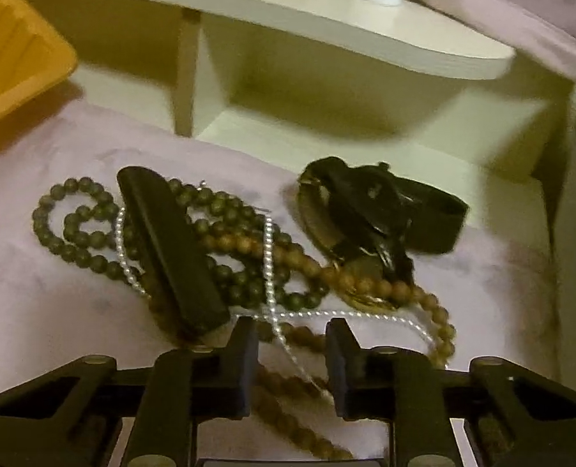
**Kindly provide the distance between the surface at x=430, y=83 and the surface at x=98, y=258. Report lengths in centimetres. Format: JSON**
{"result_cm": 22.9}

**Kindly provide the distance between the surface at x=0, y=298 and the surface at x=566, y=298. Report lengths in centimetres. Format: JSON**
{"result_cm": 25.3}

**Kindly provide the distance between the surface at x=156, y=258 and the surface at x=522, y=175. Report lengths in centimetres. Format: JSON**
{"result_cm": 25.9}

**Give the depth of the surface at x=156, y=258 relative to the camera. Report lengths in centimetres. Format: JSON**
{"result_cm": 17.4}

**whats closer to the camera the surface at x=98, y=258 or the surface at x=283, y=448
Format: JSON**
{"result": "surface at x=283, y=448"}

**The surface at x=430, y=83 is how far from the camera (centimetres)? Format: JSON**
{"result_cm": 29.3}

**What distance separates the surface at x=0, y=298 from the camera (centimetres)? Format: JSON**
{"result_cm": 17.3}

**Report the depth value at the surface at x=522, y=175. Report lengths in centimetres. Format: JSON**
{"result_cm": 30.8}

